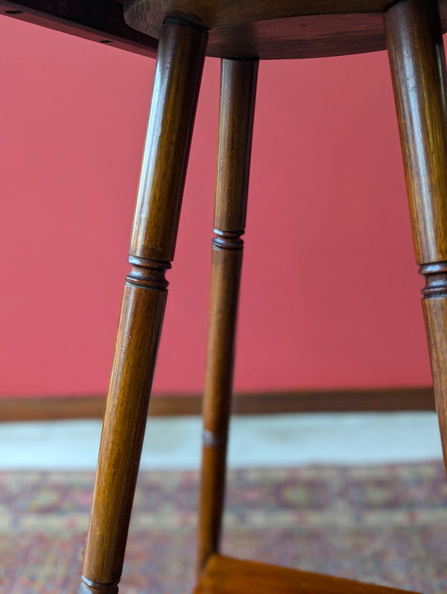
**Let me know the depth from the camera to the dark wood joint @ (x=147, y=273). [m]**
0.680

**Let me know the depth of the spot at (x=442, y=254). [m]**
0.635

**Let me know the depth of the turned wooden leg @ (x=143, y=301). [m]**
0.682

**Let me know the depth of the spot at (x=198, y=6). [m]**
0.661

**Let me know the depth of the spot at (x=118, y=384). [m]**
0.691

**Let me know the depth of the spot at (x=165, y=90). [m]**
0.683

